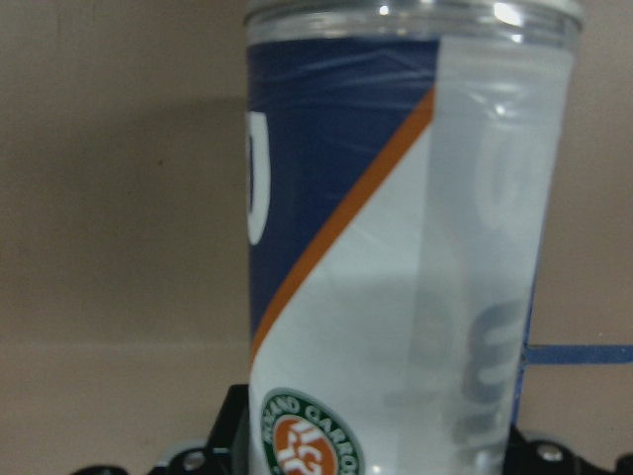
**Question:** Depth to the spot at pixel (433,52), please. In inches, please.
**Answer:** 4.3in

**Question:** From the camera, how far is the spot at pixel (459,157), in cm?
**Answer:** 11.6cm

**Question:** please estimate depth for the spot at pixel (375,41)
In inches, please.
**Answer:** 4.2in

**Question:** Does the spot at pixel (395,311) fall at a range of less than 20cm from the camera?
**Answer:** Yep

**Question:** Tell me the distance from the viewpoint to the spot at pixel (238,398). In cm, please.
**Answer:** 14.1cm

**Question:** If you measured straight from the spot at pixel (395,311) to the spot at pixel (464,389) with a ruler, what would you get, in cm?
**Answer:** 3.5cm

